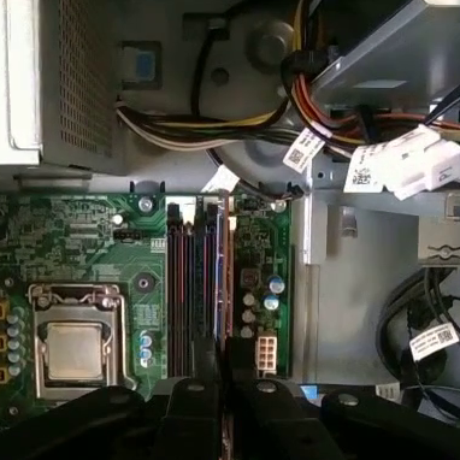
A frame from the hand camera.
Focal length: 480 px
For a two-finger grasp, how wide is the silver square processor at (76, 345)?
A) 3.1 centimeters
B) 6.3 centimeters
A)
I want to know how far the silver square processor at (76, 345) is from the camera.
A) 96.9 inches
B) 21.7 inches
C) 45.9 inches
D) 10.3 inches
D)
